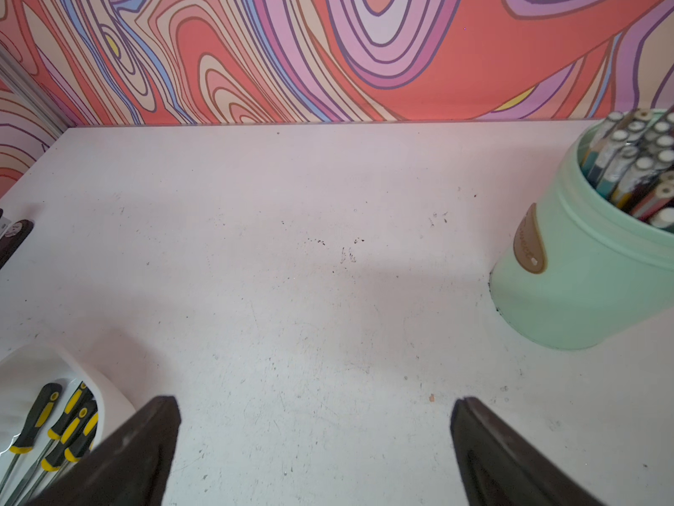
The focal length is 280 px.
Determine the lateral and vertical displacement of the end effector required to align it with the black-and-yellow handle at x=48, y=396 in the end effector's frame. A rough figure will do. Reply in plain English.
The in-plane displacement from the gripper axis to the black-and-yellow handle at x=48, y=396 amounts to 30 cm to the left and 19 cm down.
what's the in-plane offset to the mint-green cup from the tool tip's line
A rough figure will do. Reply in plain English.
Move 18 cm to the right and 0 cm up to align with the mint-green cup.
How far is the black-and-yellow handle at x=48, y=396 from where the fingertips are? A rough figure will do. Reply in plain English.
38 cm.
